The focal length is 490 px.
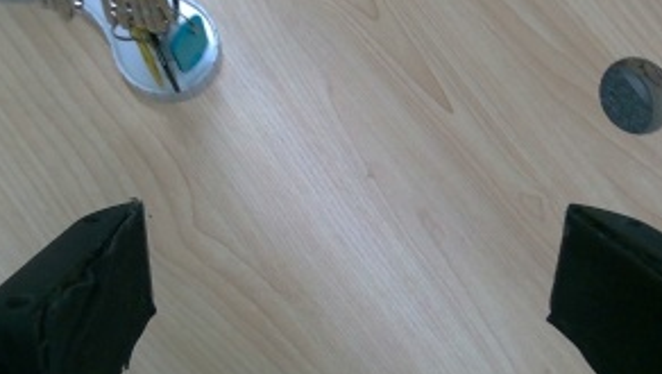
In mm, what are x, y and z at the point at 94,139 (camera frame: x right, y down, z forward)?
(-132, -26, 268)

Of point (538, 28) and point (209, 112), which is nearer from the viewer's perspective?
point (209, 112)

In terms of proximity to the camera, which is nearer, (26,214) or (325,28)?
(26,214)

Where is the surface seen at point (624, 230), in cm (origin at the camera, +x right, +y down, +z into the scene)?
(4.9, 0.7, 8.4)

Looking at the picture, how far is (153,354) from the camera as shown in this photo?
258 mm

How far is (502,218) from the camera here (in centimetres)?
29.4

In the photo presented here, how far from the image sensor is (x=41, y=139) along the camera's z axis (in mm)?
264

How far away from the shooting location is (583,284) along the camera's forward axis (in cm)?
9.0

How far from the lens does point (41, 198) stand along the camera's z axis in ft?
0.853

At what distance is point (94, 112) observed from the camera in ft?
0.884

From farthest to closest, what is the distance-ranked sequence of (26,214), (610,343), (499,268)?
(499,268)
(26,214)
(610,343)

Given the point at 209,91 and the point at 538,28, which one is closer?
the point at 209,91

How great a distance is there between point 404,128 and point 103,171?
173mm

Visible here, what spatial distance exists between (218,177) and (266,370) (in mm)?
109

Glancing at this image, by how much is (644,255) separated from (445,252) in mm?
213

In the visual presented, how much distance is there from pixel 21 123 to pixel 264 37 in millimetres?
144

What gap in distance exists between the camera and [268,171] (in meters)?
0.278

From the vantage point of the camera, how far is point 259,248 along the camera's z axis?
0.273m

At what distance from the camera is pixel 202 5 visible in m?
0.285

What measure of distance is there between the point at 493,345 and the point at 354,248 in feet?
0.319

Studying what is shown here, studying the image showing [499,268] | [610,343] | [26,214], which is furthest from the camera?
[499,268]

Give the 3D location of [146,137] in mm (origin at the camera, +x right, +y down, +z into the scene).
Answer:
(-104, -28, 271)

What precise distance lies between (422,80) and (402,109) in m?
0.022
